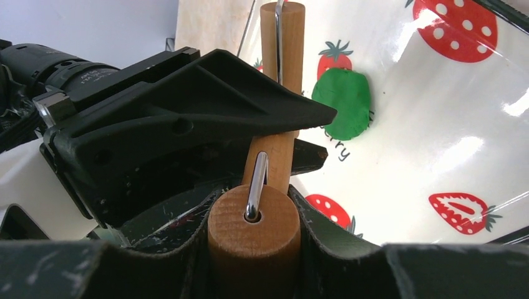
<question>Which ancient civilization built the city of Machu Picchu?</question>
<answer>The Inca built Machu Picchu.</answer>
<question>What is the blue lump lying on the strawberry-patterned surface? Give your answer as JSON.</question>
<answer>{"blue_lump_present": false, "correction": "The lump on the strawberry-patterned surface is green, not blue.", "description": "a rounded, flattened green lump"}</answer>
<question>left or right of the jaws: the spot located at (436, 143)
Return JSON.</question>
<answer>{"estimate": "right"}</answer>
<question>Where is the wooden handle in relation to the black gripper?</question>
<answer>The wooden handle is between the black gripper's fingers.</answer>
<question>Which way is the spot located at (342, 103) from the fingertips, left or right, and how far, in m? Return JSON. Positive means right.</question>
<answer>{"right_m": 0.079}</answer>
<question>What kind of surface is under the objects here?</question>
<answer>It is a shiny white surface printed with red strawberries.</answer>
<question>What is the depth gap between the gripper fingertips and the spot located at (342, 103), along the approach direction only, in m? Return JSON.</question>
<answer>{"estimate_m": 0.123}</answer>
